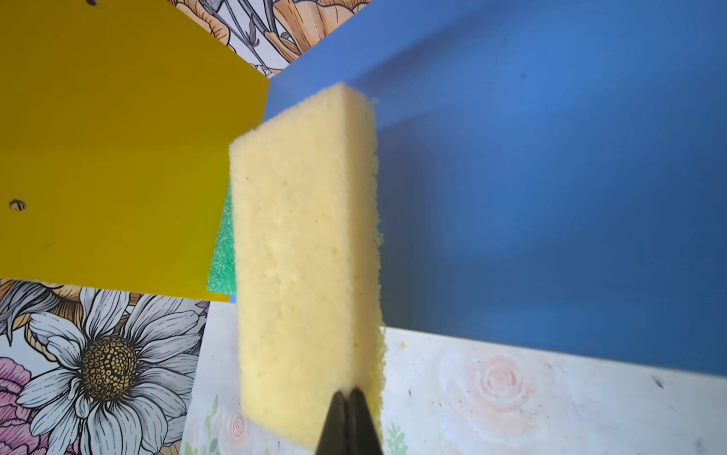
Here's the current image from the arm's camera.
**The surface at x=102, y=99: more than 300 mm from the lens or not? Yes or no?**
no

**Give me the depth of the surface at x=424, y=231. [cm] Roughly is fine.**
13 cm

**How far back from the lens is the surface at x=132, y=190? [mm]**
184 mm

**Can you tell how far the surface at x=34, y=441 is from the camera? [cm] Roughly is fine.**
39 cm

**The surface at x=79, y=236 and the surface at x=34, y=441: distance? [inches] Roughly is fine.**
20 in

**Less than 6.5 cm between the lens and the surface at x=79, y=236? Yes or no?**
no

